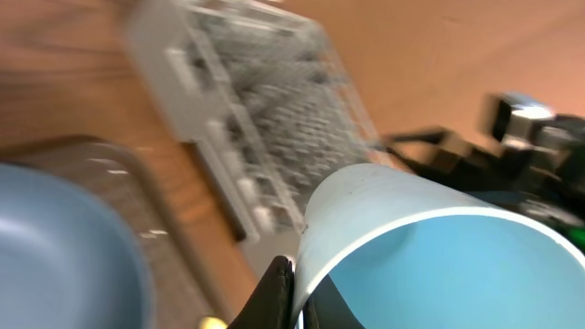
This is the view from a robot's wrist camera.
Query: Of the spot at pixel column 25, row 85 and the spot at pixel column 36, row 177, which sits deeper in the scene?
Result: The spot at pixel column 25, row 85.
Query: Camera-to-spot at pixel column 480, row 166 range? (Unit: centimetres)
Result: Around 28.9cm.
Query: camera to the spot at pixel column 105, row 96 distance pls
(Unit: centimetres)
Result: Around 32.8cm.
